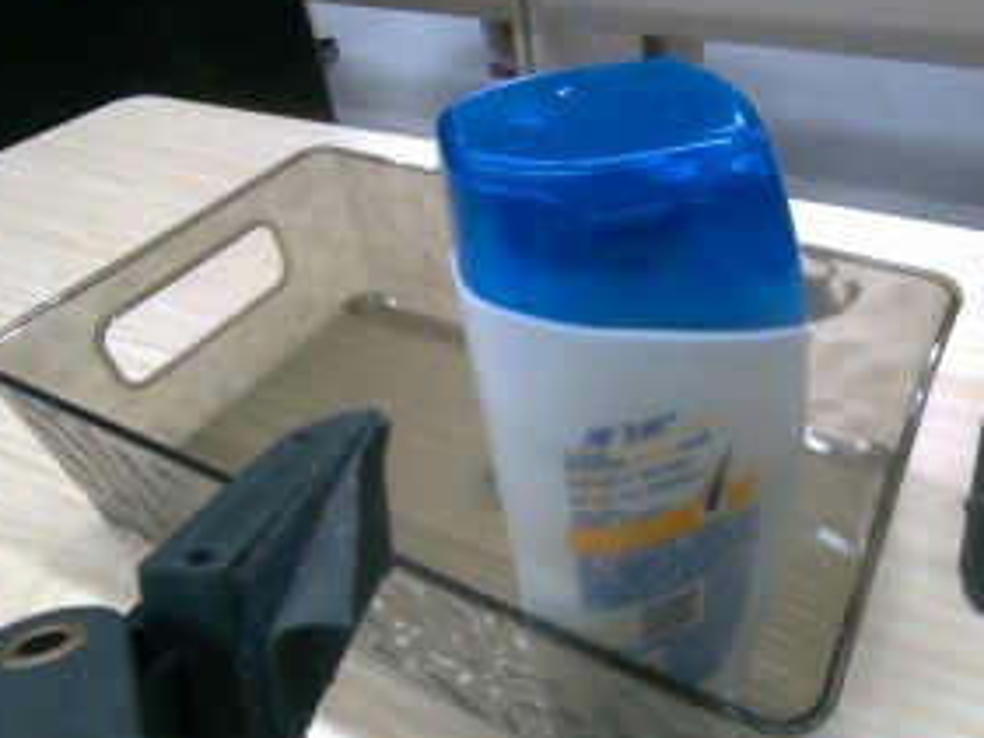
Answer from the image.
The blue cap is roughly 1.7 inches across.
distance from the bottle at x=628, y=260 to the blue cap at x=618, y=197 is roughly 0.3 inches
